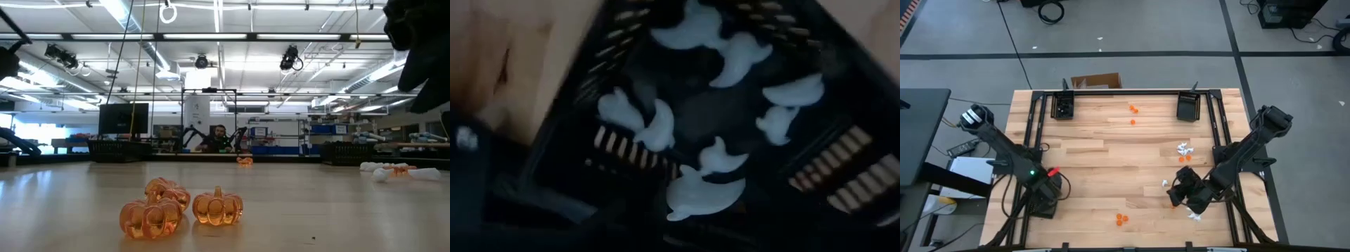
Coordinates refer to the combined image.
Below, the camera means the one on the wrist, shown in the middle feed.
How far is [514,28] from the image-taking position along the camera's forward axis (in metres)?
0.121

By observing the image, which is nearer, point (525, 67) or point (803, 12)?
point (803, 12)

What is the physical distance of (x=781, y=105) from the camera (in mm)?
131

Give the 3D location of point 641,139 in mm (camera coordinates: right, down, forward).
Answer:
(-18, 7, 140)

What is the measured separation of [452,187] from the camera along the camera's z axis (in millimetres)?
139

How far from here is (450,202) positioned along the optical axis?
14.6 cm

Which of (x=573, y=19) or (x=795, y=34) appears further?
(x=573, y=19)

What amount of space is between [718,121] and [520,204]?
12.3 cm

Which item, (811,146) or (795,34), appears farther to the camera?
(811,146)

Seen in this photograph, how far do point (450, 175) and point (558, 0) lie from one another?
0.106 metres

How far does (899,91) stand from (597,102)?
4.87 inches

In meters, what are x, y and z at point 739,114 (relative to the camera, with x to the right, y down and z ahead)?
(0.035, -0.006, 0.138)

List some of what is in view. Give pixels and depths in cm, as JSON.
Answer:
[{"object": "black slatted tray", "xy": [839, 181], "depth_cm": 13.5}]

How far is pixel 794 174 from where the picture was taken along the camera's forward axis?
154mm

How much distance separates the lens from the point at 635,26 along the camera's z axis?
104 millimetres

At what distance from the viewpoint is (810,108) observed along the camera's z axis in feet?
0.443

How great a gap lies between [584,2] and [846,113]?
14.1 centimetres

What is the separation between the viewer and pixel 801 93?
12.5 cm
